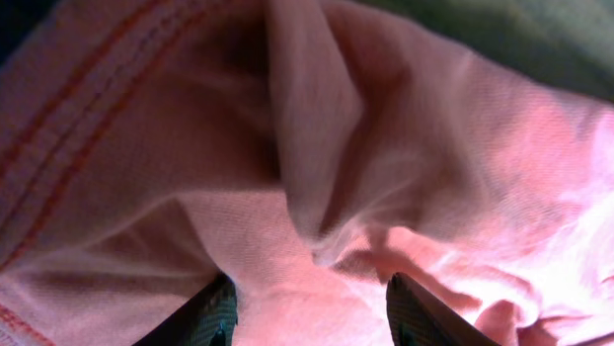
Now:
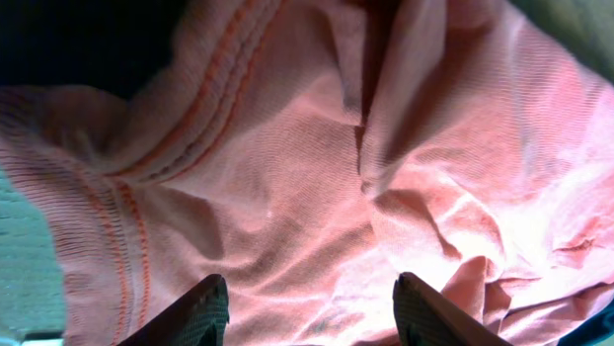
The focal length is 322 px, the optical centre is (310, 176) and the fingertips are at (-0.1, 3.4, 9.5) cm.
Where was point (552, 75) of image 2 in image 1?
[521, 114]
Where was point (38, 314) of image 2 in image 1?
out of view
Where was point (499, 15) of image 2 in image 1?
[420, 59]
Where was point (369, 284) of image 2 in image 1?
[371, 345]
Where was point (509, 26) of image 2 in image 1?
[448, 66]
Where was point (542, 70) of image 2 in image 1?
[506, 111]
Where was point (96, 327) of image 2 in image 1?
out of view
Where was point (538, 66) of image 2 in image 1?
[500, 107]
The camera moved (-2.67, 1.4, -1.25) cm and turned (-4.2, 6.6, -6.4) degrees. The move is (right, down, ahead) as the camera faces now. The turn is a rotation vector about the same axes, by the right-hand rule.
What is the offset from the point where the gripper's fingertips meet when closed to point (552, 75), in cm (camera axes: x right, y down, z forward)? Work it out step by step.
Same point in image 1: (521, 114)
Lens distortion: small
Without the rotation = (521, 114) rotated by (4.2, -6.6, 6.4) degrees = (480, 115)
Shift in x = 480 − 552 = -72 px
Pixels from centre = 480 − 310 = 170 px
Depth = (focal length × move right − pixels from centre × move ahead) / shift = (322 × (-2.67) − 170 × (-1.25)) / (-72) = (-859.74 − (-212.5)) / (-72) = -647.24 / (-72) = 9.0 cm
Right of the camera ≈ 6.9 cm
Down from the camera ≈ -2.9 cm
Offset = (right, down, depth) − fingertips = (6.9, -2.9, 9.0) − (-0.1, 3.4, 9.5) = (7.0, -6.3, -0.5) cm
Would the fingertips close on that exact spot? no
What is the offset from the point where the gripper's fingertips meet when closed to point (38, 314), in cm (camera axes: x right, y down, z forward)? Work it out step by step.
Same point in image 1: out of view, so can't triangulate
Depth by eye ≈ 9.6 cm
Right of the camera ≈ -8.3 cm
Down from the camera ≈ 4.2 cm
Offset = (right, down, depth) − fingertips = (-8.3, 4.2, 9.6) − (-0.1, 3.4, 9.5) = (-8.2, 0.8, 0.1) cm
Would the fingertips close on that exact spot? no
